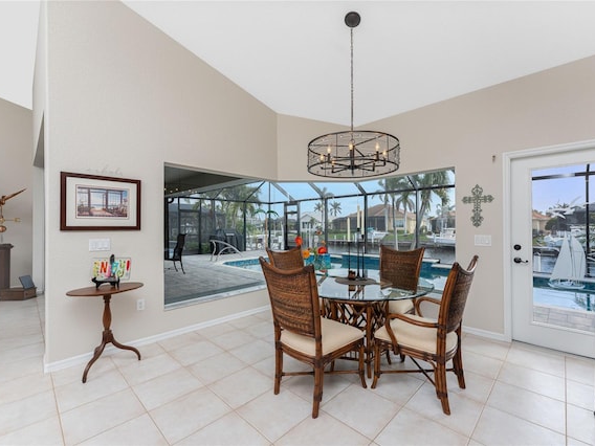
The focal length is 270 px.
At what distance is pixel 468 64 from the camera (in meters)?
2.99

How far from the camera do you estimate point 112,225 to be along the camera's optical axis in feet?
9.65

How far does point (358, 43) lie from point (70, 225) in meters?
3.52

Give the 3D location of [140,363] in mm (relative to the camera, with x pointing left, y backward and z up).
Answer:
(1531, -2718, -1382)

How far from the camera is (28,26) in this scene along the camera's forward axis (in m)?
4.07

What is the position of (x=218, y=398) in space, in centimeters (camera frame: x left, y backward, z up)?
(62, -216, -138)

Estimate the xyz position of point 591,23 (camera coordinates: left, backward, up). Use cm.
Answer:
(-260, -230, 177)

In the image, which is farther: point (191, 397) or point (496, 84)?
point (496, 84)

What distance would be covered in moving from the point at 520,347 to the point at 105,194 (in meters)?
4.79

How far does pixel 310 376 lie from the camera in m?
2.46

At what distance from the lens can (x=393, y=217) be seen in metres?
5.00

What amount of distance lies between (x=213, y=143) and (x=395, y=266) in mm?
2881

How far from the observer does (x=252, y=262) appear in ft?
15.7

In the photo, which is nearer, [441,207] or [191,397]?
[191,397]

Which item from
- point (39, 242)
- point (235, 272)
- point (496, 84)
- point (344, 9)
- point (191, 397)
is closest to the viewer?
point (191, 397)

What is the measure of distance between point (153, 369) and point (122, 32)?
139 inches

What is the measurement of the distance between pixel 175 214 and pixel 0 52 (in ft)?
14.3

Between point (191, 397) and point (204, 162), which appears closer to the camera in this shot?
point (191, 397)

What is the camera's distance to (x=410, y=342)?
2.04 meters

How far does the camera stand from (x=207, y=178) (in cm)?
405

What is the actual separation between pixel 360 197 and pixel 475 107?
7.96ft

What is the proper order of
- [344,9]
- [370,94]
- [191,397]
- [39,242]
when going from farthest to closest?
1. [39,242]
2. [370,94]
3. [344,9]
4. [191,397]

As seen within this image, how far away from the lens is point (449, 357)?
1.96 meters
